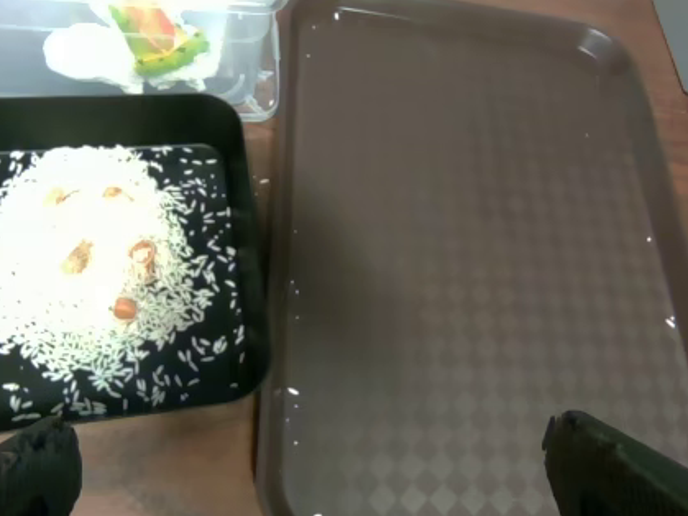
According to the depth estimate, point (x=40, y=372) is 275 millimetres from the camera.
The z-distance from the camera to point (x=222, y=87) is 365 millimetres.
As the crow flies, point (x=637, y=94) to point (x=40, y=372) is 486 millimetres.
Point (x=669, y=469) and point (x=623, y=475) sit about 6 millimetres from each other.
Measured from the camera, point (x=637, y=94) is 455 millimetres away.
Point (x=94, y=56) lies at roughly 326 millimetres from the camera.
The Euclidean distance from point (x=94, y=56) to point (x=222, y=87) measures 84 millimetres.
